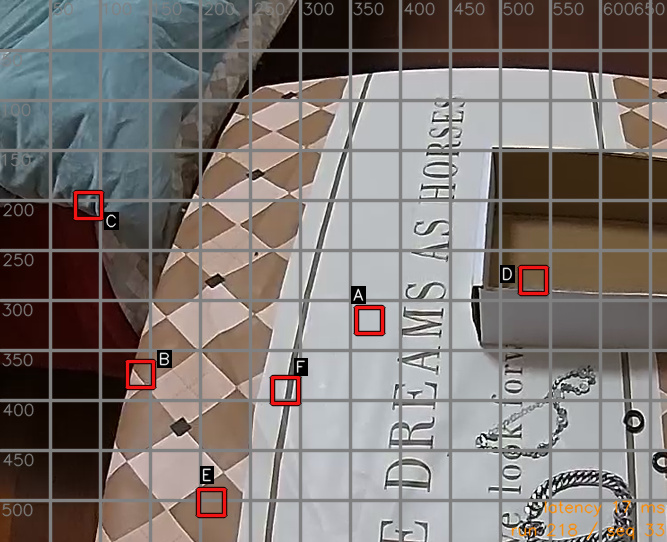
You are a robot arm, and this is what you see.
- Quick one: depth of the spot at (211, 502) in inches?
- 13.3 inches
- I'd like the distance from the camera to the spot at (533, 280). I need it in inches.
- 14.5 inches
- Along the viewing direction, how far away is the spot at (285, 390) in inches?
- 14.6 inches
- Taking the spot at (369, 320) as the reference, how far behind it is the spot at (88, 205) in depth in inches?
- 4.2 inches
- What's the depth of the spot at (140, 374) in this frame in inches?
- 16.3 inches
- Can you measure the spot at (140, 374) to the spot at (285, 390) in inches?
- 5.1 inches
